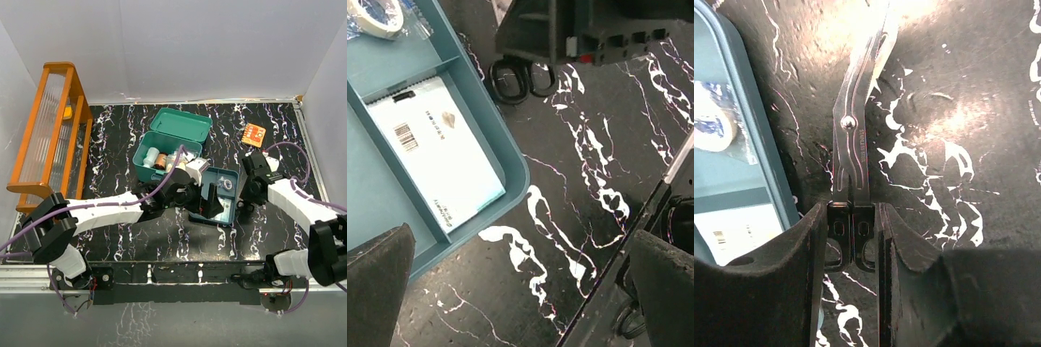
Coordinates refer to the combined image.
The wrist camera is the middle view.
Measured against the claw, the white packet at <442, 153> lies left.
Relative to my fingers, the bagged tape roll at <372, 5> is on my left.
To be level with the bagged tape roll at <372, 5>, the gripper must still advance 15.6 cm.
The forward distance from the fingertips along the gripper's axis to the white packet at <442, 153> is 10.4 cm.
